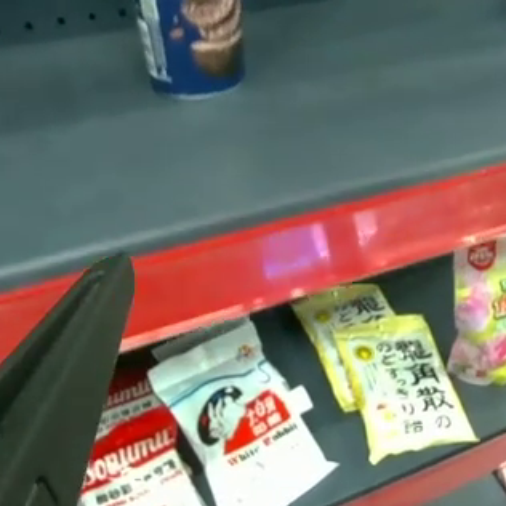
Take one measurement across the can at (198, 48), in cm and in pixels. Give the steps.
Actual size: about 6.3 cm
Opposite edges: (144, 48), (242, 48)
Apparent size = 242 - 144 = 98 px
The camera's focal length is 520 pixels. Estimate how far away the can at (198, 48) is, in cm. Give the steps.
Depth = focal length * actual size / apparent size = 520 * 6.3 / 98 = 33.4 cm
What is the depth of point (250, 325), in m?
0.661
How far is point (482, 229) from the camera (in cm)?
29.0
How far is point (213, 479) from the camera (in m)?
0.570
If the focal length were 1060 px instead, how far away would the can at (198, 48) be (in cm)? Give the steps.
Depth = focal length * actual size / apparent size = 1060 * 6.3 / 98 = 68.1 cm
